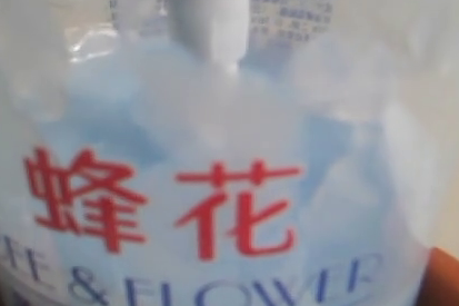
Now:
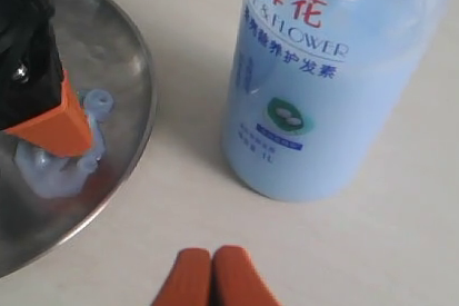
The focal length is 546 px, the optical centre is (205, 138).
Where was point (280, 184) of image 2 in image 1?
out of view
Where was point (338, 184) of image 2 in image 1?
out of view
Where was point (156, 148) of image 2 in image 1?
out of view
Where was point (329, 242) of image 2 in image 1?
out of view
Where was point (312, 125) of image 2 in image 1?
out of view
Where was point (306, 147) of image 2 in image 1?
out of view
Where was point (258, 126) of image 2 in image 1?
out of view
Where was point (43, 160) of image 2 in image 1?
out of view
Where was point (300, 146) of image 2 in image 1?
out of view
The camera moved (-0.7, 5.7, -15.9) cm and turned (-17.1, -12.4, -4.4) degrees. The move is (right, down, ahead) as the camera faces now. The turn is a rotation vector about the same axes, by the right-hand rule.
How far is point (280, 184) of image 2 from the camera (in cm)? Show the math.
Same point in image 1: out of view, so can't triangulate
Depth ≈ 31.3 cm
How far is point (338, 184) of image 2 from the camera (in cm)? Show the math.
Same point in image 1: out of view, so can't triangulate
Depth ≈ 32.2 cm
